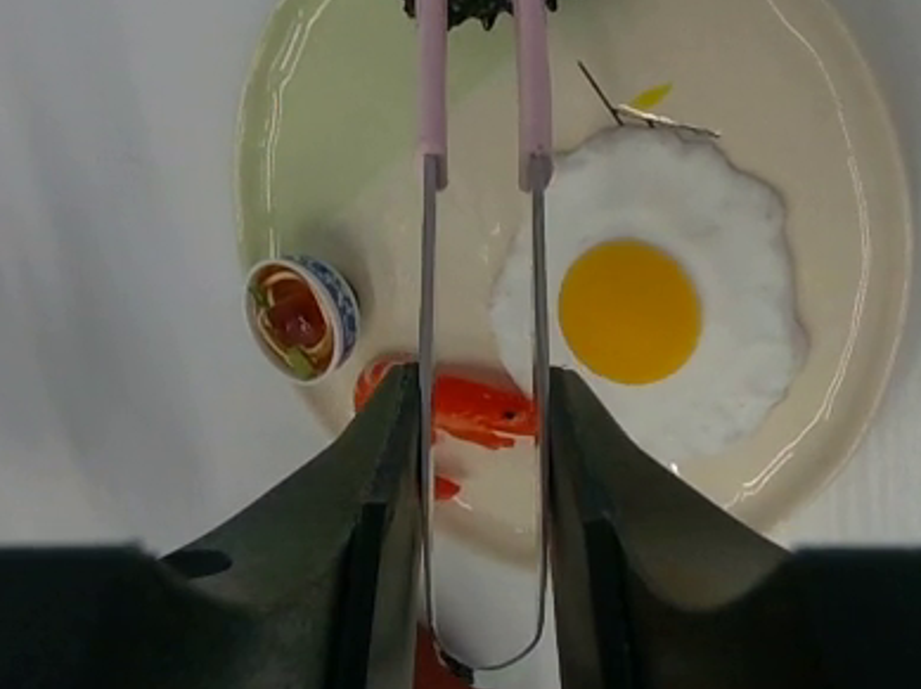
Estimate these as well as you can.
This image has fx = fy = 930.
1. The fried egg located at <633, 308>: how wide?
6.4 cm
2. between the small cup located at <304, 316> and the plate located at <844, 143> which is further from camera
the small cup
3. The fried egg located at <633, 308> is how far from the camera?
24.5 cm
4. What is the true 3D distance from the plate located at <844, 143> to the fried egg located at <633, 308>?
6.7 cm
